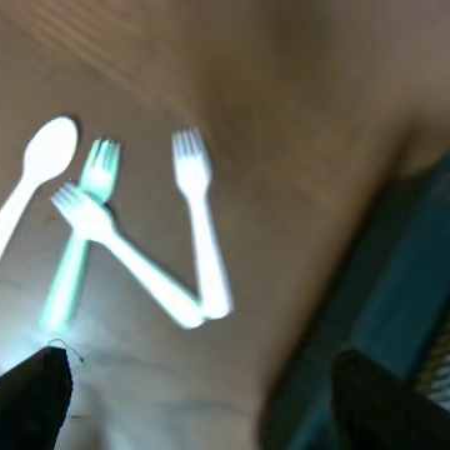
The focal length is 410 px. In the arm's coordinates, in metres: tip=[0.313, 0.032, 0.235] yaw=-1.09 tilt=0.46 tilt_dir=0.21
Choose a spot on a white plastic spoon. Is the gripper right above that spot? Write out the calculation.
White plastic spoon: at (54, 143)
Going straight down, the gripper lands at: (155, 262)
Error right in the picture: about -0.082 m
Error up in the picture: about 0.097 m
Picture right, in the arm's axes = (cos(yaw), sin(yaw)) = (cos(-1.09), sin(-1.09)) = (0.462, -0.887)
Picture up, in the arm's axes = (-sin(yaw), cos(yaw)) = (0.887, 0.462)
Move = error right * picture right + error up * picture up = -0.082 * (0.462, -0.887) + 0.097 * (0.887, 0.462) = (0.048, 0.118) m
New position = tip + move = (0.313, 0.032) + (0.048, 0.118) = (0.361, 0.150) m
Length of the move = sqrt(0.048^2 + 0.118^2) = 0.127 m
Lined up (within 0.02 m)? 0.127 >= 0.02, so no
